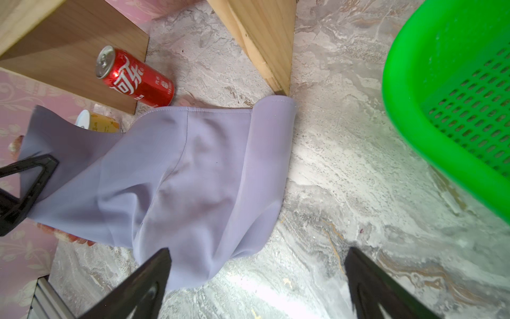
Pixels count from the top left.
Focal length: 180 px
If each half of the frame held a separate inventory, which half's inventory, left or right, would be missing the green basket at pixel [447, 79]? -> left
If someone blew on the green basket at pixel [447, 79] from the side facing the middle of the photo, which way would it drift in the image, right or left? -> right
